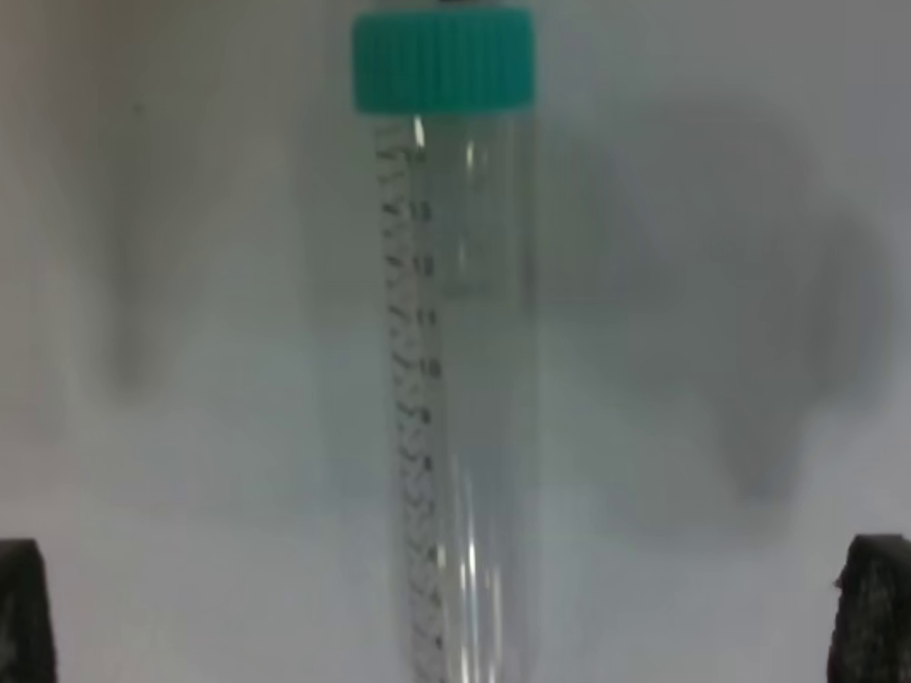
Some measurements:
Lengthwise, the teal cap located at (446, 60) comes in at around 0.022 m.
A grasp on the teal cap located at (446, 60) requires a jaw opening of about 0.012 m.
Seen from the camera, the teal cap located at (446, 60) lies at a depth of 0.126 m.
